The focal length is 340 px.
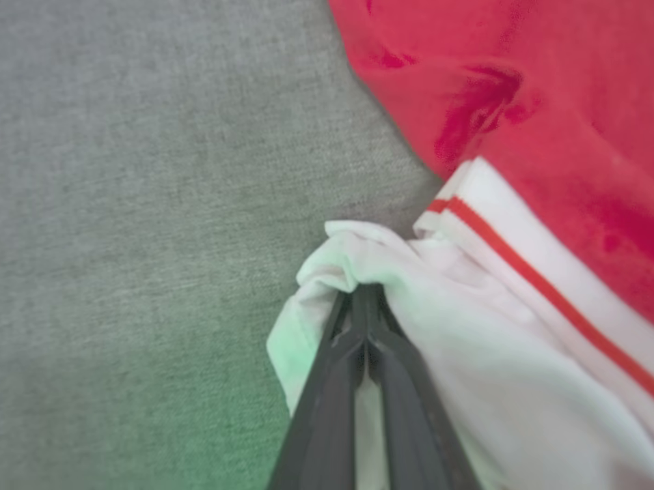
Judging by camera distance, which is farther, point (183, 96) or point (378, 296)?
point (183, 96)

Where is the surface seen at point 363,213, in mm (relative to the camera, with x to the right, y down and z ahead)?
(10, -9, 92)

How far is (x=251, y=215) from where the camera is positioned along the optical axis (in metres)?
0.10

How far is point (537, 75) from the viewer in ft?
0.26

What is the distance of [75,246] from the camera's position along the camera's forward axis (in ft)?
0.35

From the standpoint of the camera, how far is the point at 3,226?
0.11 meters

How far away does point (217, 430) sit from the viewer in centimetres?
9.8

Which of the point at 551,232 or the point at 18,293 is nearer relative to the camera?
the point at 551,232

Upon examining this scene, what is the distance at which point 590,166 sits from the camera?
78 millimetres

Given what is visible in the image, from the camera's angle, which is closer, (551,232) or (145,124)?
(551,232)

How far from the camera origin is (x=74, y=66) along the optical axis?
0.376 feet

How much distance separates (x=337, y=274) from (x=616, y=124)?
8.5cm

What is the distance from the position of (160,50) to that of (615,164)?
5.37 inches

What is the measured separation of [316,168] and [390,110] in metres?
0.03

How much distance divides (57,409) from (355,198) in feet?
0.35

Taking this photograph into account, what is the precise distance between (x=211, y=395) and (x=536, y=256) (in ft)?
0.31

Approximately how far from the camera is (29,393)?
10.8 centimetres

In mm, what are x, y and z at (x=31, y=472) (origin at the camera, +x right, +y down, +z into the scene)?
(-91, 70, 108)

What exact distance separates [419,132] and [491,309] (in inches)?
1.94

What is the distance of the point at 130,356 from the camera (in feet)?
0.34

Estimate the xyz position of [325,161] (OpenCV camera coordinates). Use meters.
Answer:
(0.000, -0.024, 0.095)
